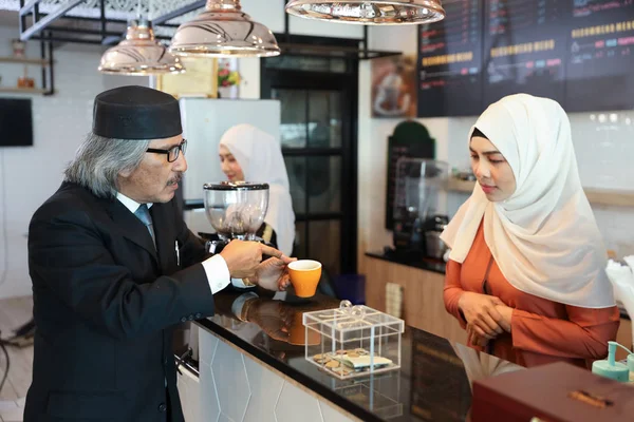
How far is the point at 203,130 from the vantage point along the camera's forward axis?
4.65 meters

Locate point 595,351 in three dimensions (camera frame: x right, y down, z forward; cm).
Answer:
(81, 41, 204)

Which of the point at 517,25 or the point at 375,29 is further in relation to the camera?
the point at 375,29

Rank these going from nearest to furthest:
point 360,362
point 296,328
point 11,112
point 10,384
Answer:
point 360,362 < point 296,328 < point 10,384 < point 11,112

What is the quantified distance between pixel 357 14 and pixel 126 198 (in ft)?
2.48

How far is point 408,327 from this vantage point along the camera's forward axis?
195cm

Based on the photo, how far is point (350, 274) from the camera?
5891mm

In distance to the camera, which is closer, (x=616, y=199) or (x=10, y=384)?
(x=616, y=199)

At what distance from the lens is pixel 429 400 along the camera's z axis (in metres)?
1.41

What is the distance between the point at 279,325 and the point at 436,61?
141 inches

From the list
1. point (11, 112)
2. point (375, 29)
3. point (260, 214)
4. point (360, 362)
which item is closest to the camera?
point (360, 362)

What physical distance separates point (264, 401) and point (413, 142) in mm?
3807

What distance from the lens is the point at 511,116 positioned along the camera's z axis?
2.21 metres

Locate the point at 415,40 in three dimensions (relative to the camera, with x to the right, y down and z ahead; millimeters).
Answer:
(755, -1304, 5395)

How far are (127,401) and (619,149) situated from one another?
10.5 ft

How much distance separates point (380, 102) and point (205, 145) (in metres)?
1.73

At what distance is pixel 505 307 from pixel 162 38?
3.49m

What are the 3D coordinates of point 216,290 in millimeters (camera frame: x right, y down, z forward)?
(-251, 198, 1754)

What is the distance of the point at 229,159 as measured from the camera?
4105 mm

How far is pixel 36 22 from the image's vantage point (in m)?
4.19

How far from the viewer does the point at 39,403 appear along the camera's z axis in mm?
1774

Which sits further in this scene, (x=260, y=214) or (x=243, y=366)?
(x=260, y=214)

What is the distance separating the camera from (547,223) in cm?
220
